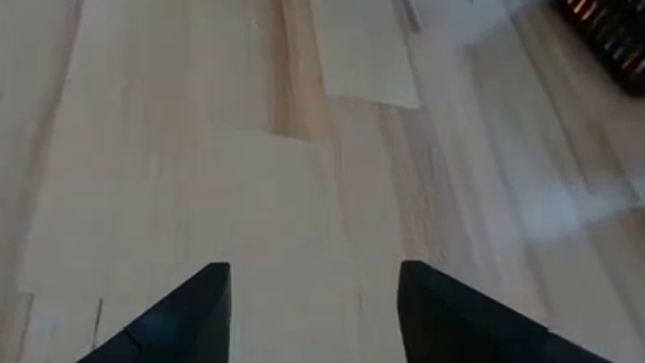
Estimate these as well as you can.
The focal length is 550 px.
**Question:** Tell me the distance between the camera and the surface at 300,159. Measure in m. A rough figure will do. Leave out the unit.
**Answer:** 0.19

**Question:** Depth of the surface at 249,331 from the viewer in m? A rough figure will do. Leave out the unit.
**Answer:** 0.15

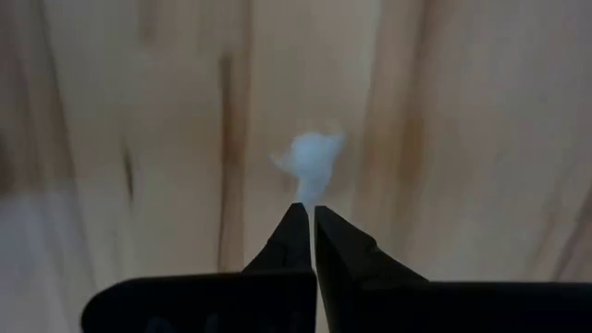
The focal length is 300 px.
**Question:** Tell me the distance between the camera and the surface at 107,187. Measure in m. A rough figure will do. Leave out the unit.
**Answer:** 0.12

**Question:** Depth of the surface at 381,81 from the viewer in m? A rough figure will do. Leave out the unit.
**Answer:** 0.10

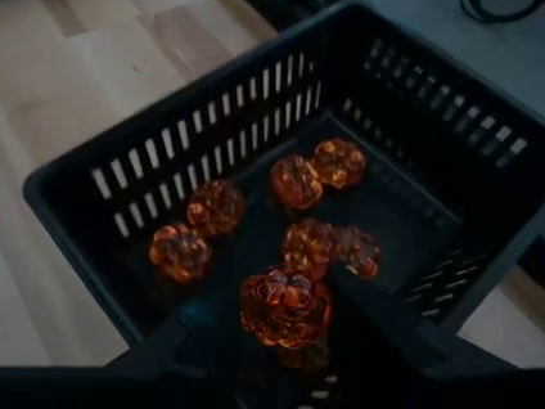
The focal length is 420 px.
**Question:** Tell me the distance between the camera and the surface at 67,274. Measure in m. A rough figure will do. Leave out the unit.
**Answer:** 0.16

**Question:** Depth of the surface at 219,73 from the viewer in m? A rough figure will do. Leave out the unit.
**Answer:** 0.15

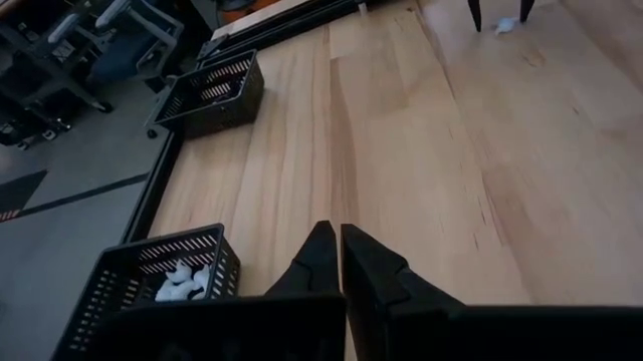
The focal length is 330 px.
**Question:** Tell me the distance between the camera and the surface at 412,79. Measure in m. A rough figure will do. Leave out the unit.
**Answer:** 0.38

**Question:** Depth of the surface at 43,141 from the viewer in m? A rough figure will do. Leave out the unit.
**Answer:** 3.21

